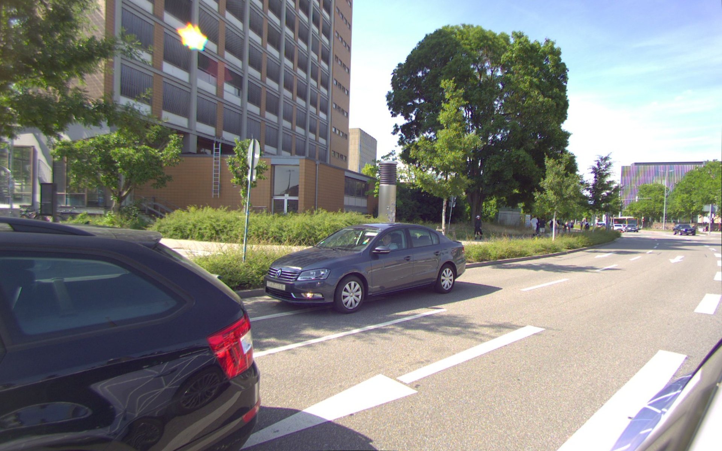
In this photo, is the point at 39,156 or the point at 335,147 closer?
the point at 39,156

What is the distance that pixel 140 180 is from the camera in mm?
23608

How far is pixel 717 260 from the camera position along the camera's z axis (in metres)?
16.2

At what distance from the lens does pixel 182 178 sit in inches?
1066

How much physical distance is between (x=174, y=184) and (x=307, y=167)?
10.2m

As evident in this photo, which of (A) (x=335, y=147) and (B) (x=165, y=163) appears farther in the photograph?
(A) (x=335, y=147)

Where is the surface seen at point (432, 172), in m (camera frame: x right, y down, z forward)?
(2.72, -1.68, 13.34)

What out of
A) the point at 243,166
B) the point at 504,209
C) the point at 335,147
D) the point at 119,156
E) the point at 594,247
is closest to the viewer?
the point at 243,166

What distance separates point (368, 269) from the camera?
6.32 metres

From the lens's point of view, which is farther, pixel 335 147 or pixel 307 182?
pixel 335 147

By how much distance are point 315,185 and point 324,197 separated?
157 cm

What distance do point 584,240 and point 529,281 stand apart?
17437 mm

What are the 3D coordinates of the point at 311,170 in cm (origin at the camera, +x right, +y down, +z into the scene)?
(-304, -335, 2561)

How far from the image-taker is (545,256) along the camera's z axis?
56.7ft

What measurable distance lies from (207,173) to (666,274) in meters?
25.6

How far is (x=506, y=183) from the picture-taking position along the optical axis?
1203 inches

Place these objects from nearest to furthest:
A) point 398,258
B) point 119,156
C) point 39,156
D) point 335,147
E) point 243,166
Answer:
point 398,258 → point 243,166 → point 119,156 → point 39,156 → point 335,147

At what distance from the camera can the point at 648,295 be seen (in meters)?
7.97

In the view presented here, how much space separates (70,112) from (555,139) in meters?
32.7

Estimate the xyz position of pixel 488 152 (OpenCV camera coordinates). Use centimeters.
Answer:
(1149, -579, 3244)

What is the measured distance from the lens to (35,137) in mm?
26743

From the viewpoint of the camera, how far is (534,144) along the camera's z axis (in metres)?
28.8

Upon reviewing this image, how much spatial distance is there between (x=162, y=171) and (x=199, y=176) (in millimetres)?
3105
